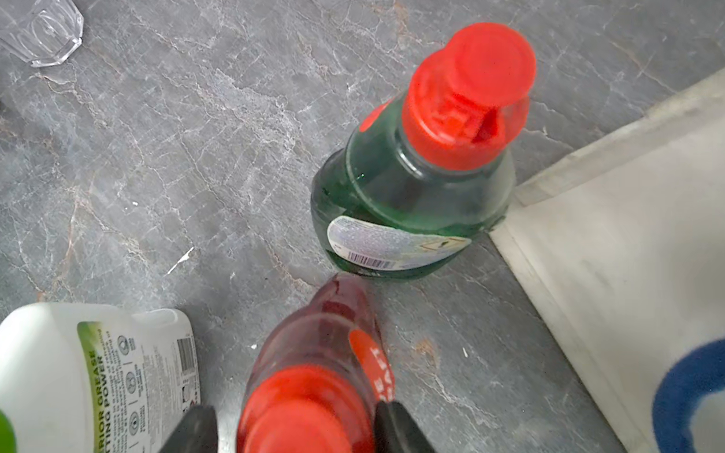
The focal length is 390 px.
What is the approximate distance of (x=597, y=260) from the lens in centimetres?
23.4

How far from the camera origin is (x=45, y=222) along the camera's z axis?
0.891 feet

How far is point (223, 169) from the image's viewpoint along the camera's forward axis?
0.29m

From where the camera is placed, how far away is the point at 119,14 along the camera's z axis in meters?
0.31

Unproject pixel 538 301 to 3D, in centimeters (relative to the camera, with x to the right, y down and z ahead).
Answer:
(11.3, 4.6, 28.8)

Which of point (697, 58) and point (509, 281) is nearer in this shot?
point (509, 281)

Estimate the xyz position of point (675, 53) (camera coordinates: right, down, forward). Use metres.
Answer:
(0.236, -0.126, 0.340)

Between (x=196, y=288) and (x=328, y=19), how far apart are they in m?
0.24

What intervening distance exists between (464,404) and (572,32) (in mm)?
281

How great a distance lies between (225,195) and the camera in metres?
0.29

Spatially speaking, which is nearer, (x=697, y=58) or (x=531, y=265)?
(x=531, y=265)

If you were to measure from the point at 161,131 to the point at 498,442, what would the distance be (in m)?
0.32

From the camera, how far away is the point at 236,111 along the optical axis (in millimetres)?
303

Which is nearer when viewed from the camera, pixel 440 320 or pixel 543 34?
pixel 440 320

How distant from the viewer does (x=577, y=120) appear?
32.3 centimetres

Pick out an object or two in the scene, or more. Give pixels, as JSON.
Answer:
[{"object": "red bottle", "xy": [308, 352]}]

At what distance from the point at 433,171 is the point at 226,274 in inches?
8.17

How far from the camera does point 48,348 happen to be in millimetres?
125
